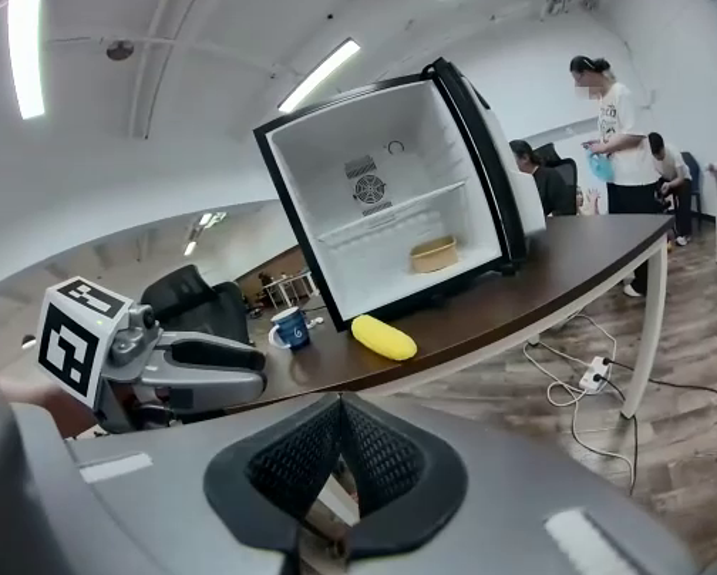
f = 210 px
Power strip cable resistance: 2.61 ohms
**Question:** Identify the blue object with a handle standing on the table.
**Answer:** It is a blue mug.

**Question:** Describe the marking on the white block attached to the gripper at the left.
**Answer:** Black-and-white square fiducial markers

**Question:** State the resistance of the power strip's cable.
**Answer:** The power strip's cable has a resistance of 2.61 ohms.

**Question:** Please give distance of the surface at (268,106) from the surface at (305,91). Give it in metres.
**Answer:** about 0.85 m

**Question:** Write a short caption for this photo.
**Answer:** A robot gripper faces a tabletop with an open mini fridge while people work in the background.

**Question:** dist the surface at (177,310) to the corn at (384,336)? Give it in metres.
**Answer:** about 0.90 m

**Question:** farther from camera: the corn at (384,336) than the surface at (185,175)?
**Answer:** no

